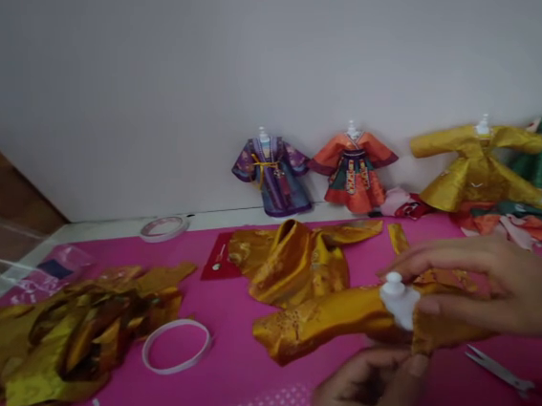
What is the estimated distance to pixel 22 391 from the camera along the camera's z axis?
0.429 m

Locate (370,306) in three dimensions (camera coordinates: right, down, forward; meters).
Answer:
(0.069, 0.094, 0.205)

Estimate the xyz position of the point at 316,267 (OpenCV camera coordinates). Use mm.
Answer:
(75, 131, 475)

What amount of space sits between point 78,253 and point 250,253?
32.0cm

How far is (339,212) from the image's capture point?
67.5 centimetres

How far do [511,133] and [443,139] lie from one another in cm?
12.4

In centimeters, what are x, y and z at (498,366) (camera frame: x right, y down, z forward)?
(26.3, 25.3, 32.2)

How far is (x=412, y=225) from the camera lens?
554 mm

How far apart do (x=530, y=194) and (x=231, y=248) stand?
58.5cm

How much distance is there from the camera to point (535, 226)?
44.7 cm

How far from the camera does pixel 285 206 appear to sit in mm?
660

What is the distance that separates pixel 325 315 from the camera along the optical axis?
0.223 meters

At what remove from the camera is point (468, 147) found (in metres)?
0.473

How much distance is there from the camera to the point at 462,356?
342 millimetres

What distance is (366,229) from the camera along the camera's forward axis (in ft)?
1.855

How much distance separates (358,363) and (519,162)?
0.633 m

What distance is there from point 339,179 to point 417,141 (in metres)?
0.188
